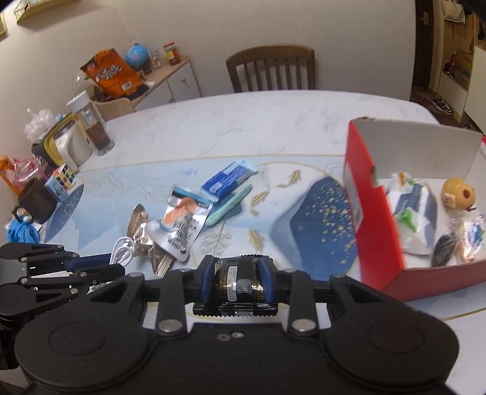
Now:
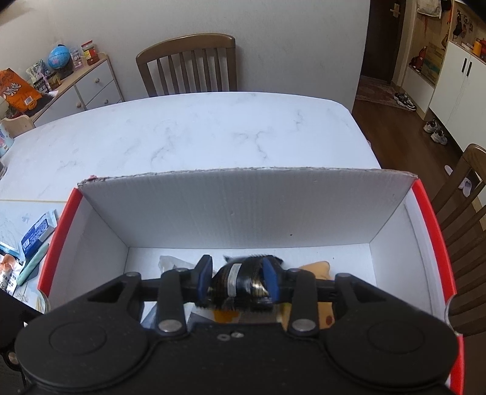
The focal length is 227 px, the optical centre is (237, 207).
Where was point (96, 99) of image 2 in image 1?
[183, 96]
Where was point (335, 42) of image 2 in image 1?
[391, 55]
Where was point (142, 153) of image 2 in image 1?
[313, 125]
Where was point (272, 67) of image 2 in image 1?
[343, 76]
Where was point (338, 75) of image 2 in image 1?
[395, 83]
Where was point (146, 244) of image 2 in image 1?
hidden
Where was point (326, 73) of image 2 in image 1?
[386, 81]
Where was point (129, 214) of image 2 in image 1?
[372, 144]
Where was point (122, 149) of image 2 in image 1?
[291, 121]
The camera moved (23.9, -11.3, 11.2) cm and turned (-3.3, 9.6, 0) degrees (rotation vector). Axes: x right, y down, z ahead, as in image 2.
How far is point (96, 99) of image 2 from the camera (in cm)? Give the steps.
In image 1: (183, 96)
Lens distortion: too large to triangulate
Depth by eye ≈ 86.1 cm
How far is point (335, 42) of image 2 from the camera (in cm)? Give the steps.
In image 1: (391, 55)
Lens distortion: too large to triangulate
Depth by eye ≈ 74.5 cm
